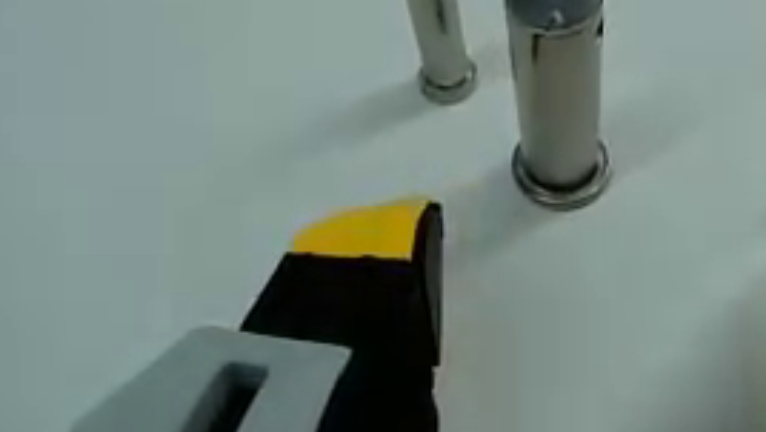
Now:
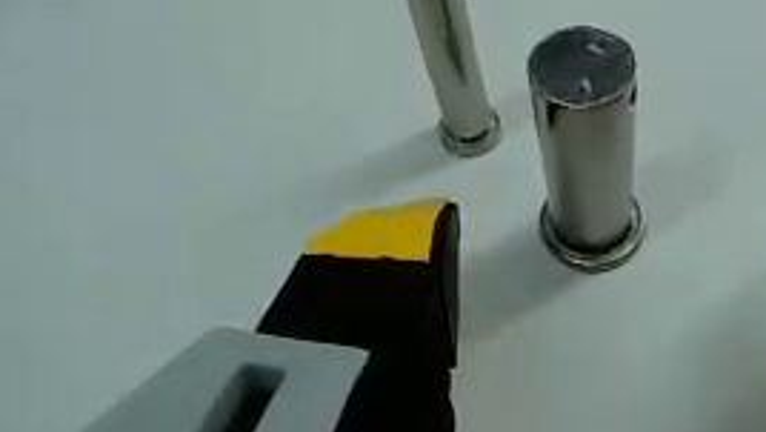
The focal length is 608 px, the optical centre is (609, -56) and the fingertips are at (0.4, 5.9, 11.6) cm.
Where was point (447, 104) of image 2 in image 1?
[427, 53]
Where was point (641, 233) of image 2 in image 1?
[608, 174]
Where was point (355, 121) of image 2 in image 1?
[339, 73]
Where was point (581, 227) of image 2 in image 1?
[551, 166]
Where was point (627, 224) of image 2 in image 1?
[594, 165]
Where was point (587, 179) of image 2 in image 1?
[556, 118]
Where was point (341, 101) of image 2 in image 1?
[325, 55]
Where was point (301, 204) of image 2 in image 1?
[285, 153]
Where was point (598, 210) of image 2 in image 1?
[567, 149]
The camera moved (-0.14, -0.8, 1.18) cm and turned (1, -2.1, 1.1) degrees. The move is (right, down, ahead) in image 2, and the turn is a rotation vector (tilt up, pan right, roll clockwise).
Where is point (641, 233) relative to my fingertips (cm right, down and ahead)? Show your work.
Match in image 1: (608, 174)
Lens distortion: too large to triangulate
Depth by eye ≈ 14.0 cm
Right of the camera ≈ 0.8 cm
Down from the camera ≈ 7.2 cm
From the fingertips = (right, down, depth) - fingertips = (0.8, 7.2, 14.0) - (0.4, 5.9, 11.6) = (0.4, 1.3, 2.4) cm
Between the fingers? no
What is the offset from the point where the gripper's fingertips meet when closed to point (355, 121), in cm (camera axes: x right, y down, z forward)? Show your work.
Match in image 1: (339, 73)
Lens distortion: too large to triangulate
Depth by eye ≈ 16.8 cm
Right of the camera ≈ -7.7 cm
Down from the camera ≈ 5.4 cm
From the fingertips = (right, down, depth) - fingertips = (-7.7, 5.4, 16.8) - (0.4, 5.9, 11.6) = (-8.1, -0.5, 5.2) cm
Between the fingers? no
